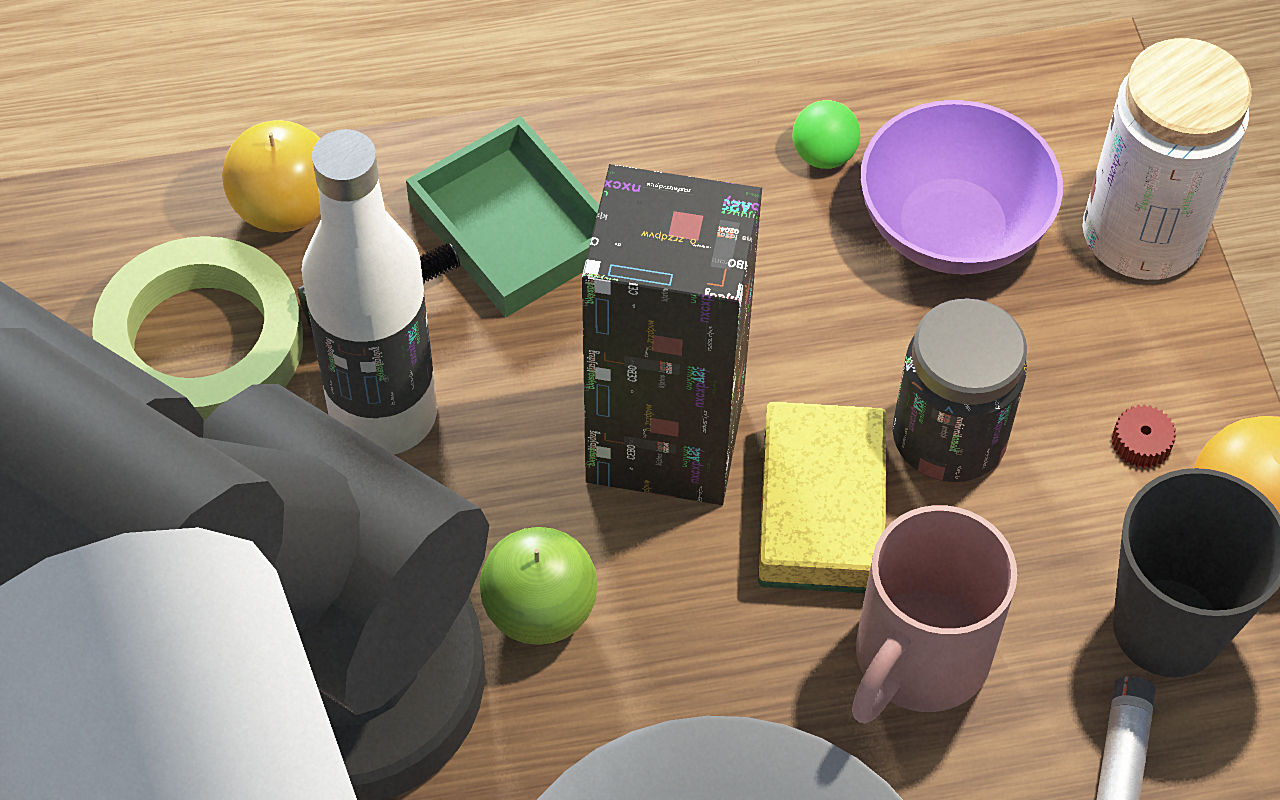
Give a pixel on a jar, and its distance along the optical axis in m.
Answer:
(960, 390), 1.237 m

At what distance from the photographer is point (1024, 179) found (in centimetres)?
140.0

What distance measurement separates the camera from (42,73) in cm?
243.5

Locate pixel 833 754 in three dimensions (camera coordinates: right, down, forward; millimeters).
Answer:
(97, 178, 1209)

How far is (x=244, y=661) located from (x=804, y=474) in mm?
704

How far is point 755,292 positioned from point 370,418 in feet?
0.788

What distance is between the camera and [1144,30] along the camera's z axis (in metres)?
2.479

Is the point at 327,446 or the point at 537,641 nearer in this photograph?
the point at 327,446

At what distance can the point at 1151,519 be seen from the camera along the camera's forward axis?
123.2cm

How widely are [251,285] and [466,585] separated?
0.289 meters

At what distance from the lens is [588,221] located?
4.597 ft

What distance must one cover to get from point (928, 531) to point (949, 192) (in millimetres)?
272

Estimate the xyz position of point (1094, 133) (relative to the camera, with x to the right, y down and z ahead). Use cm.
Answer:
(27.2, -15.9, 144.4)

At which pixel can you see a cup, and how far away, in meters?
(1195,564), 1.266 meters

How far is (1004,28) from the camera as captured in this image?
2.479 meters

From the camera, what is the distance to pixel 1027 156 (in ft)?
4.581

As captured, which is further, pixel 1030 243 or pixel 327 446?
pixel 1030 243

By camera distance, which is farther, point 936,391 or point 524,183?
point 524,183

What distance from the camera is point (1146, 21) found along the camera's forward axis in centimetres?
248.6
